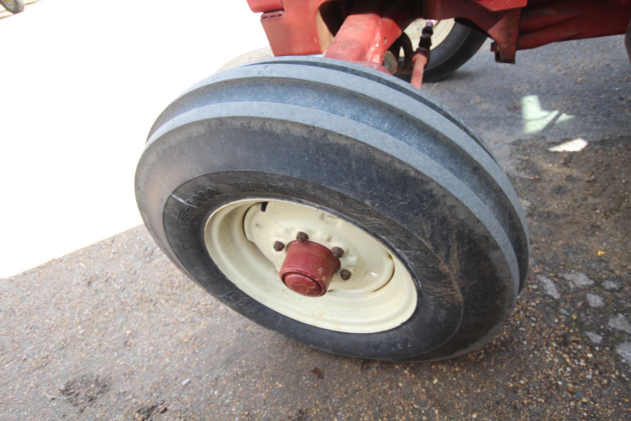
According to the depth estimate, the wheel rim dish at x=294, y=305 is 42.3 inches from the camera.
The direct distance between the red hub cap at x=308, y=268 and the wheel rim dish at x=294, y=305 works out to 7.4 inches.
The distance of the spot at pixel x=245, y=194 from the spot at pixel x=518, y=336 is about 25.1 inches.
